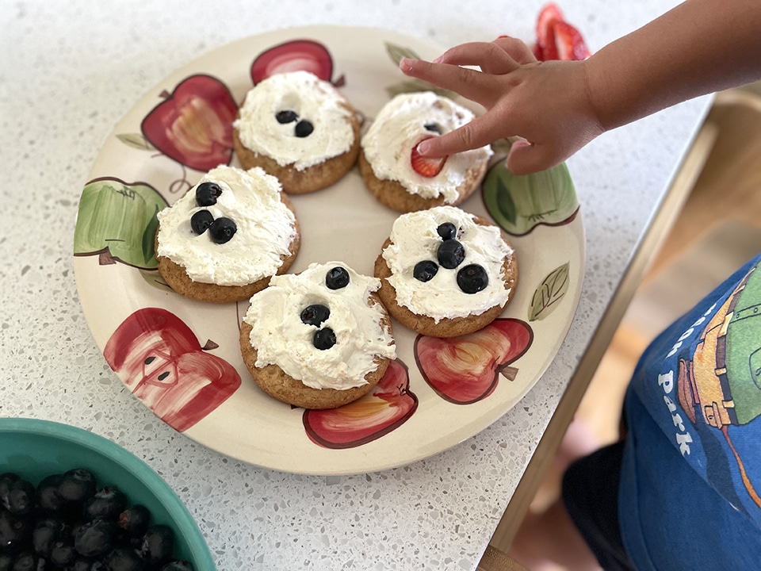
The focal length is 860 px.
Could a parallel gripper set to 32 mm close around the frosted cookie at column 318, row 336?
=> nope
